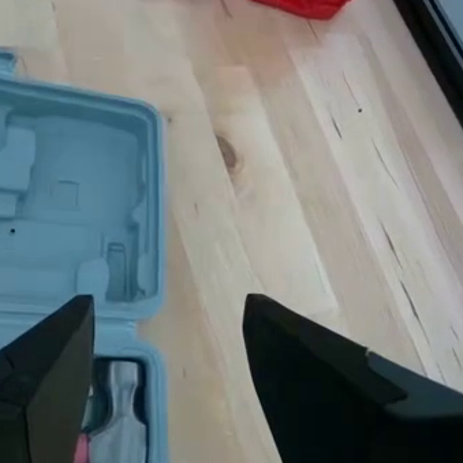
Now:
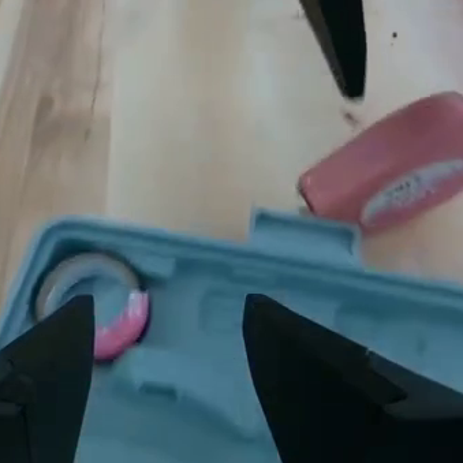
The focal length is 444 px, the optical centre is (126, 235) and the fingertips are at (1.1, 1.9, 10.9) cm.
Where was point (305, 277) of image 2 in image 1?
out of view
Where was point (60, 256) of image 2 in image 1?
out of view
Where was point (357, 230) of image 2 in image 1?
[17, 53]
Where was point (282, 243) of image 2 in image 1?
out of view
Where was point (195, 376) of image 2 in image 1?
out of view
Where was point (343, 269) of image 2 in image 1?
[6, 80]
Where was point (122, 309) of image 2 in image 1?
out of view
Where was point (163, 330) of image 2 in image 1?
out of view
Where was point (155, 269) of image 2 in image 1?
out of view
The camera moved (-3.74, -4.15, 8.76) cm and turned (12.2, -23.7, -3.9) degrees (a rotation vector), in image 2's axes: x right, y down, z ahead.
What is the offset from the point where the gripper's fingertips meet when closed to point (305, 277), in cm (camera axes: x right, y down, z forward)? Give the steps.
Match in image 1: out of view, so can't triangulate
Depth ≈ 16.0 cm
Right of the camera = (x - centre x) * depth / focal length = (305 - 126) * 16.0 / 444 = 6.5 cm
Down from the camera = (y - centre y) * depth / focal length = (277 - 235) * 16.0 / 444 = 1.5 cm
Offset = (right, down, depth) - fingertips = (6.5, 1.5, 16.0) - (1.1, 1.9, 10.9) = (5.4, -0.4, 5.1) cm
Would closing now pinch that exact spot? no
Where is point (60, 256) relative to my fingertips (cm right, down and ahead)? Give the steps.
Match in image 1: out of view, so can't triangulate
Depth ≈ 17.8 cm
Right of the camera = (x - centre x) * depth / focal length = (60 - 126) * 17.8 / 444 = -2.6 cm
Down from the camera = (y - centre y) * depth / focal length = (256 - 235) * 17.8 / 444 = 0.8 cm
Offset = (right, down, depth) - fingertips = (-2.6, 0.8, 17.8) - (1.1, 1.9, 10.9) = (-3.7, -1.1, 6.9) cm
Would closing now pinch that exact spot? no
